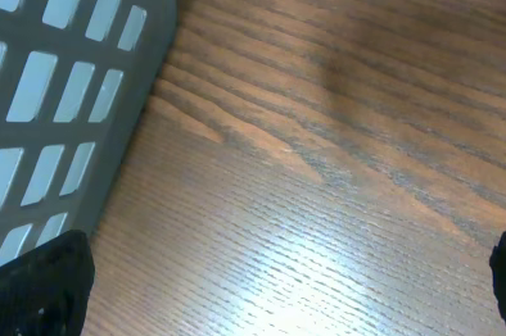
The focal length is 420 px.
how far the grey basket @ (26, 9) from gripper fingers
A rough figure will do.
10 cm
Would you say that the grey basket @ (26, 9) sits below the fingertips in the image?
no
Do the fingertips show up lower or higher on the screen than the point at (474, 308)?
higher
